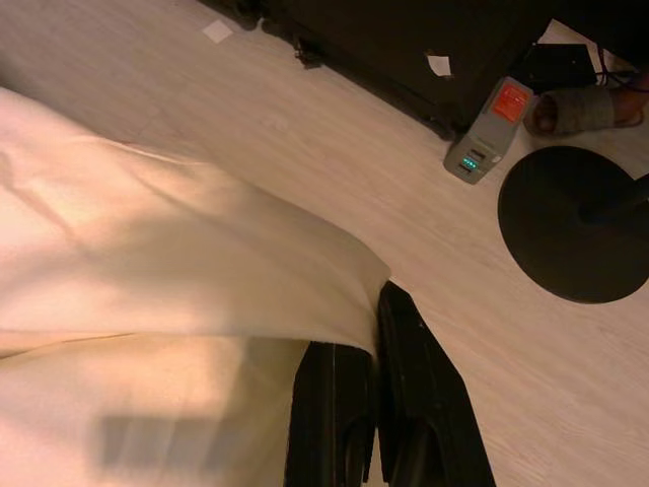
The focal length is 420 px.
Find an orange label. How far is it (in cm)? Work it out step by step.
Pixel: (510, 103)
Endpoints: (498, 95), (523, 109)
Span in pixels = sqrt((523 - 498)^2 + (109 - 95)^2) = 29 px
Actual span: about 5.1 cm
Depth = focal length * actual span / span in pixels = 420 * 5.1 / 29 = 73.9 cm
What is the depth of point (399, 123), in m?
0.856
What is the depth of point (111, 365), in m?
0.103
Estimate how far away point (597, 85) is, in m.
0.813
